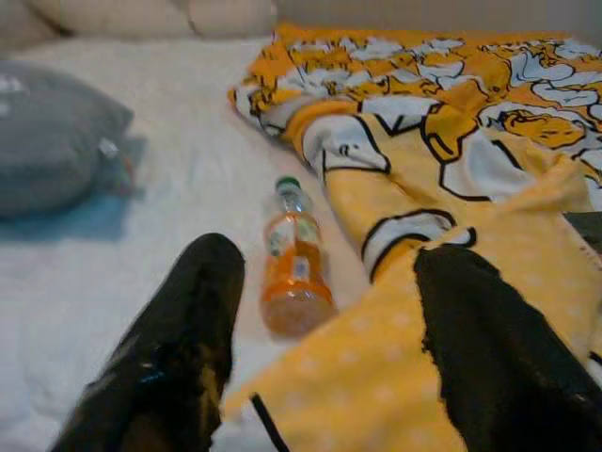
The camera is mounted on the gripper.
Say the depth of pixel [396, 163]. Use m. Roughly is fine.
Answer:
0.40 meters.
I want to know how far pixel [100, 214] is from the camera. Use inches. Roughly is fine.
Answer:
17 inches.
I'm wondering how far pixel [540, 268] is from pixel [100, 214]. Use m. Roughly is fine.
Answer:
0.44 meters.
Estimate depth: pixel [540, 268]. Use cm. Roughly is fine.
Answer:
27 centimeters.
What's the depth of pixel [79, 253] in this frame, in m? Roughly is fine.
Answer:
0.40 meters.
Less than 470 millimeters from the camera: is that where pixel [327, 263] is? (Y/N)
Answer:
Y.
